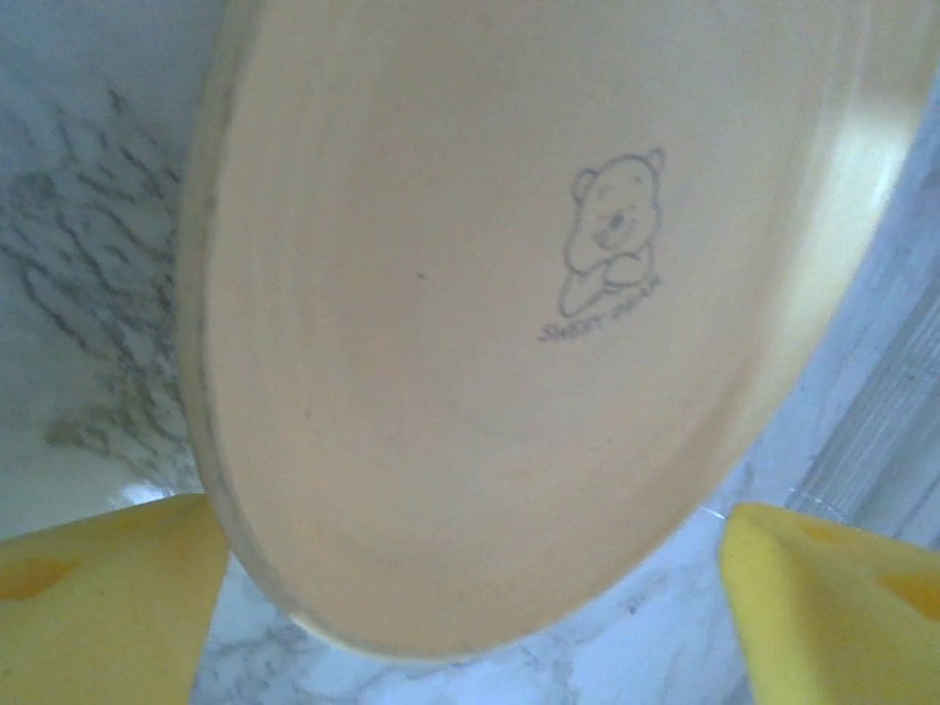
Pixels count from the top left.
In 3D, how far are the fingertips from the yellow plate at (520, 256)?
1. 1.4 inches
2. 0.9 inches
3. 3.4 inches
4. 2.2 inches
4.
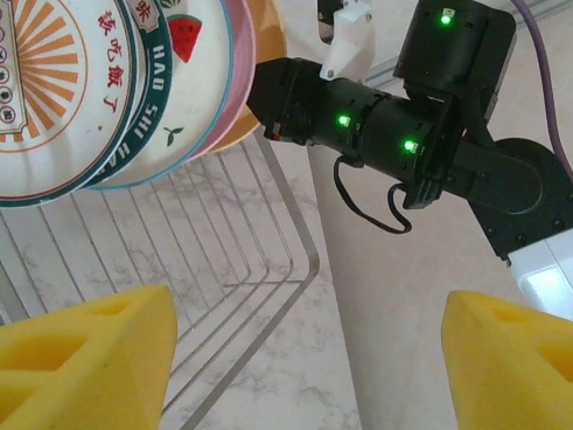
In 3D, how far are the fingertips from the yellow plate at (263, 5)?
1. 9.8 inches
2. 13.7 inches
2.
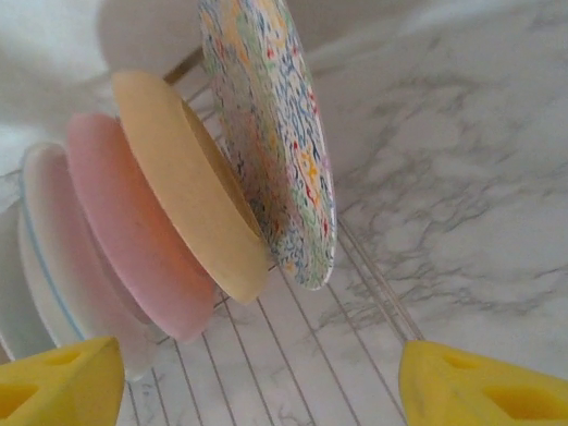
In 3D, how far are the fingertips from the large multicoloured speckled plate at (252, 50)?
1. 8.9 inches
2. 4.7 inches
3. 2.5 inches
1.
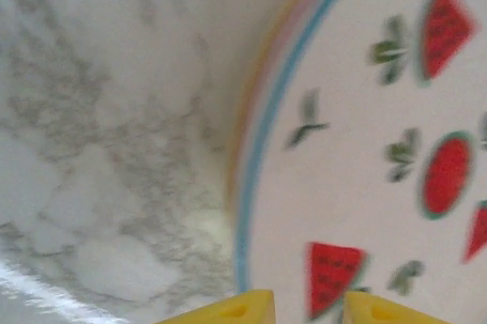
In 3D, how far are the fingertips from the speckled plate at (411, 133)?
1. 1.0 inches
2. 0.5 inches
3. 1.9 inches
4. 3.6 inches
4.
